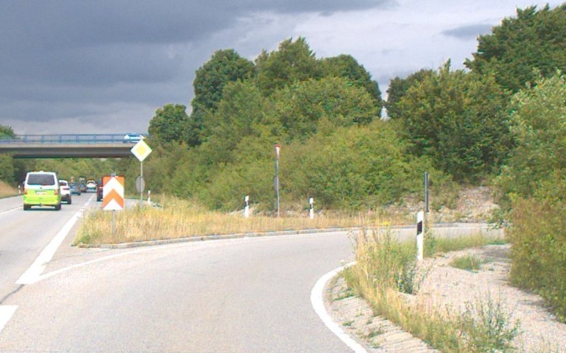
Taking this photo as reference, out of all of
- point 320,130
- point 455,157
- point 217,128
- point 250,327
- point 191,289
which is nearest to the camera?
point 250,327

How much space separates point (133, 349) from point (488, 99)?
43.2 m

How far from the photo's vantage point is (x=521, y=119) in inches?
896

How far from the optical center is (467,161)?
163 feet

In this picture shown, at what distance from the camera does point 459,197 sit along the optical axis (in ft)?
161

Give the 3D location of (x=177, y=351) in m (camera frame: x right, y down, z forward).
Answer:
(-0.95, 1.51, 9.48)

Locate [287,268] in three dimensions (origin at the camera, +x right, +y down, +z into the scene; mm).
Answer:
(75, 1569, 18896)

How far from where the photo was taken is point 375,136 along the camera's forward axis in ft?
170

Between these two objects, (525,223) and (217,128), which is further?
(217,128)

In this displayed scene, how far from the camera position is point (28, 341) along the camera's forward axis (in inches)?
382

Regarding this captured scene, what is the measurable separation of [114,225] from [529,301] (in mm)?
15543

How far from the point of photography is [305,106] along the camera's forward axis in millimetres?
61188

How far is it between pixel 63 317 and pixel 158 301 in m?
1.99

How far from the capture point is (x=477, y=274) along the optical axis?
67.7 feet

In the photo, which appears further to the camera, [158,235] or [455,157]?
[455,157]

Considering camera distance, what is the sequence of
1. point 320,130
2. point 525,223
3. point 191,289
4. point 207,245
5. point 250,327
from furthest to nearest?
1. point 320,130
2. point 207,245
3. point 525,223
4. point 191,289
5. point 250,327

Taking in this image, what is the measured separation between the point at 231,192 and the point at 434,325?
47.0 meters

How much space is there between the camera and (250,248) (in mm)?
24160

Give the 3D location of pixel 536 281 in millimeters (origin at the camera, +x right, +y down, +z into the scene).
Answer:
(4067, 1622, 17675)

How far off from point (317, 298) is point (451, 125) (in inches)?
1424

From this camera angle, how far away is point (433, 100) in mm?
51430

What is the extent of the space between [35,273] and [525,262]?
820cm
